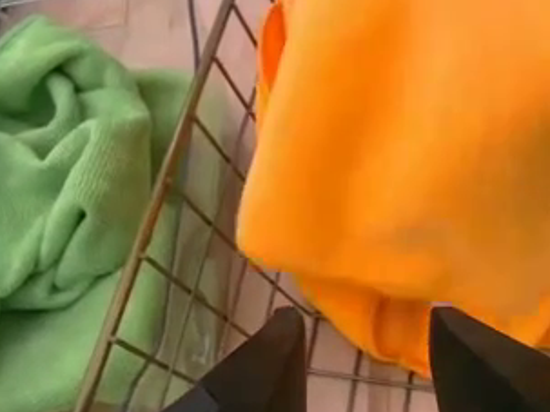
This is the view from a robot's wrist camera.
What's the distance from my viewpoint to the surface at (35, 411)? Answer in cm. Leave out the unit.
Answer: 23.2
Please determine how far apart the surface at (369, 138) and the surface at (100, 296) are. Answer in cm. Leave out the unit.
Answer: 16.3
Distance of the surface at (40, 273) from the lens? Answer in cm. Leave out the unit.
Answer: 27.4
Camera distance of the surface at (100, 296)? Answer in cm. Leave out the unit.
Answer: 26.9
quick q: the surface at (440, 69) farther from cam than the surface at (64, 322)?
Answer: no
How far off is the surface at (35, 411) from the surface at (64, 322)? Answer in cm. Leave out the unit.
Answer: 4.6
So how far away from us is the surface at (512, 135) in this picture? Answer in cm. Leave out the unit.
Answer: 14.8
